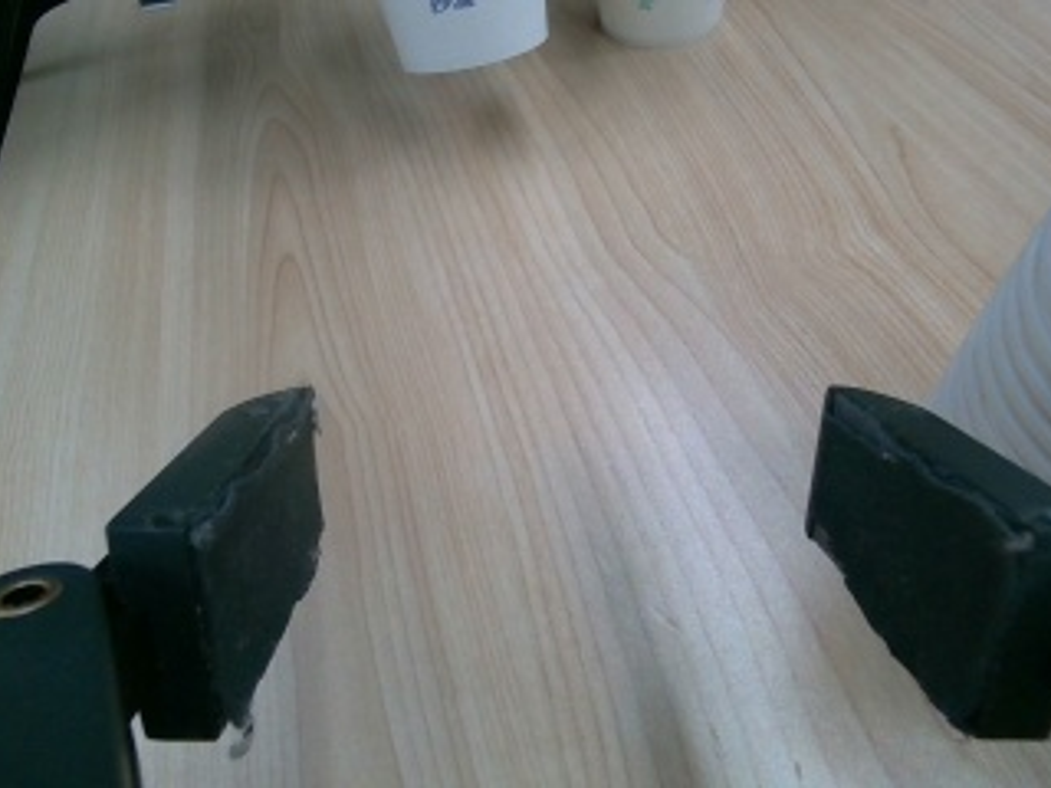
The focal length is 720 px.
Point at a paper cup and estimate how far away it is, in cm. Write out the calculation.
Pixel: (454, 34)
Opposite edges: (392, 36), (546, 36)
Apparent size = 546 − 392 = 154 px
Actual size ≈ 5.3 cm
Distance = focal length × actual size / apparent size = 720 × 5.3 / 154 = 24.8 cm
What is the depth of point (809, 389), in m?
0.201
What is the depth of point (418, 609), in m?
0.179
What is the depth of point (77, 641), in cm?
5.8
